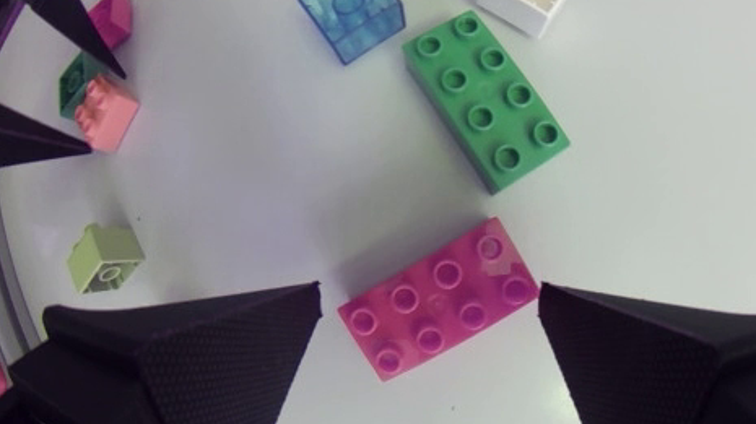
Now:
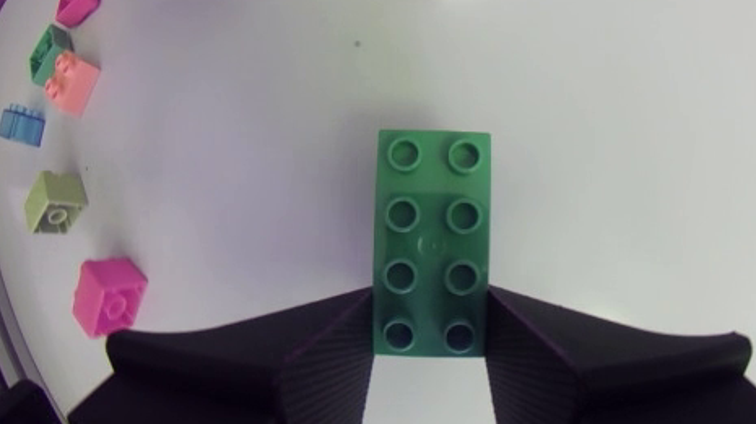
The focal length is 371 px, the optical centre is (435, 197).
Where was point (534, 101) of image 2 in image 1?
[632, 149]
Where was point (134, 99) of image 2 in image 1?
[194, 143]
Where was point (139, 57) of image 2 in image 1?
[194, 94]
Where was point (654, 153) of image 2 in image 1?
[726, 190]
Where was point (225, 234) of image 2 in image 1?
[330, 294]
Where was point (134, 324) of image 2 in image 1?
hidden
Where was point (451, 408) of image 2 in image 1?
out of view
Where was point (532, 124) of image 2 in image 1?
[632, 172]
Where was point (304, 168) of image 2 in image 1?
[421, 223]
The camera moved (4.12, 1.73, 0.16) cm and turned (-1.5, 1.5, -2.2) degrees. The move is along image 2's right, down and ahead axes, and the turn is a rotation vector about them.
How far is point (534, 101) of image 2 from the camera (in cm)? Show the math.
Match in image 1: (632, 149)
Lens distortion: too large to triangulate
Depth by eye ~ 13.9 cm
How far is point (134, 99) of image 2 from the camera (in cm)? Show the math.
Match in image 1: (194, 143)
Lens distortion: too large to triangulate
Depth by eye ~ 13.9 cm
